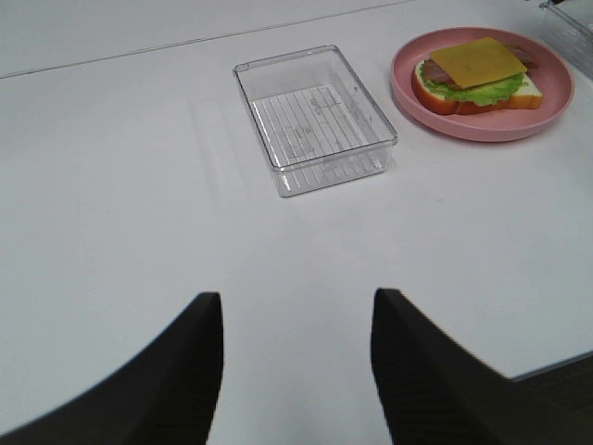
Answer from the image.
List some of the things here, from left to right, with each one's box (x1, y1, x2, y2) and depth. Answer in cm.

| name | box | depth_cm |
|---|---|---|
| pink plate | [392, 28, 574, 142] | 55.5 |
| bread slice | [411, 60, 543, 115] | 53.0 |
| green lettuce leaf | [421, 66, 524, 106] | 53.1 |
| bacon strip | [423, 44, 537, 89] | 56.1 |
| yellow cheese slice | [430, 37, 527, 89] | 55.6 |

